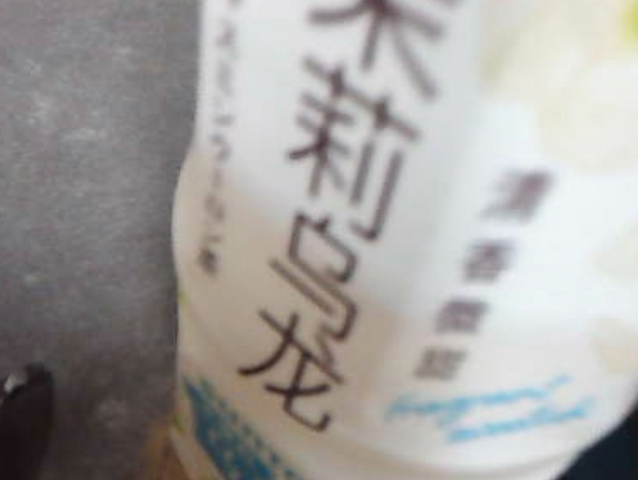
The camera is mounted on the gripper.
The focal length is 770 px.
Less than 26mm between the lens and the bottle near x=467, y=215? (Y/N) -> N
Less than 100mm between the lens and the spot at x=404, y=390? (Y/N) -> Y
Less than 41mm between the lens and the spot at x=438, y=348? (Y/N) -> N
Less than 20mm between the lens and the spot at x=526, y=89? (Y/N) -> N
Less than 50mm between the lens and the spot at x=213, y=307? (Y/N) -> N
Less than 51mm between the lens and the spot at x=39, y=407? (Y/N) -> N
